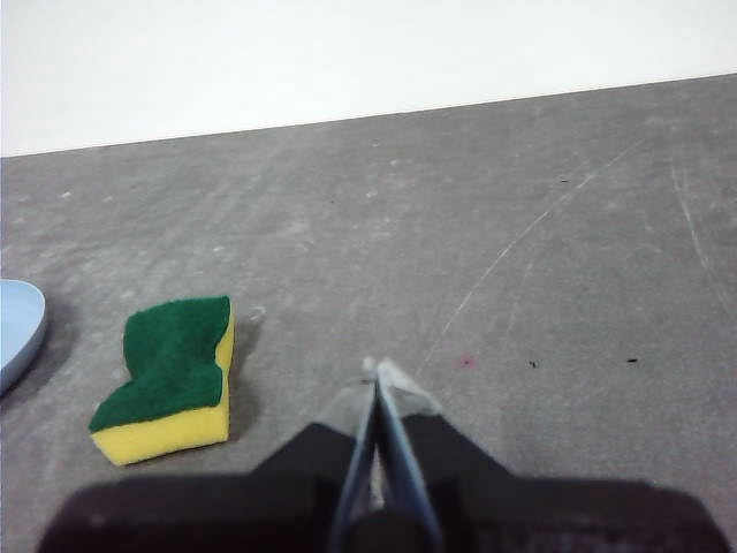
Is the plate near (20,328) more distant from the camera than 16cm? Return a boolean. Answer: True
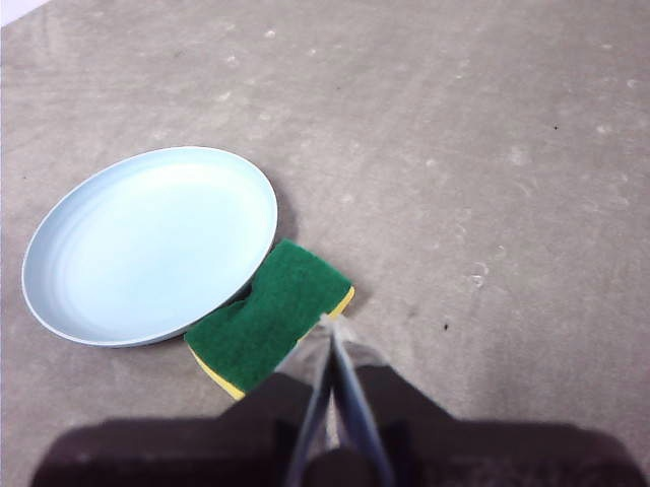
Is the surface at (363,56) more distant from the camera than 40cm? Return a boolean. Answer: True
